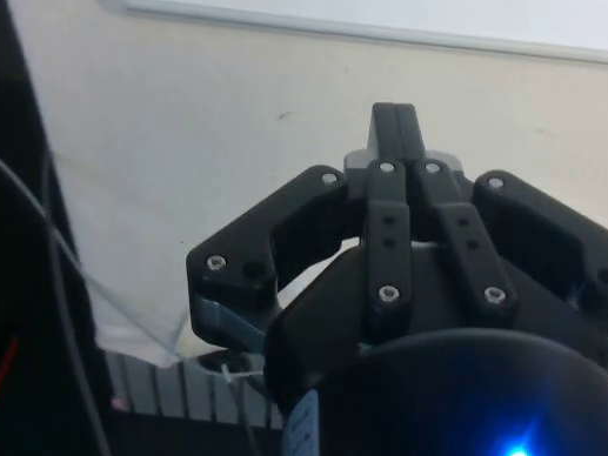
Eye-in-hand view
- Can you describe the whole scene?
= A black gripper with jointed links and metal screws reaches over a pale surface with a few small marks, and a bright blue light glows near the bottom right. A white panel with a pale edge runs along the top. The left side is dark, with thin cables running through it.
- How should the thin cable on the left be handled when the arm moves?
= Keep it clear of the gripper's moving links so it doesn't get snagged or pulled.
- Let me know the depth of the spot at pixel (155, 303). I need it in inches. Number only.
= 33.7
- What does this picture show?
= It shows a black robotic gripper with its fingers together above a pale, off-white surface.
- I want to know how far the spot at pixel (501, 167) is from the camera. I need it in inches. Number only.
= 25.9
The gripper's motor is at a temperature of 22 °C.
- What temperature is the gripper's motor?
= The gripper's motor is at 22 °C.
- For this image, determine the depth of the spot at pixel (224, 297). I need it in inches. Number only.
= 6.5
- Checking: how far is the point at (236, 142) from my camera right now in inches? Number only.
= 26.4
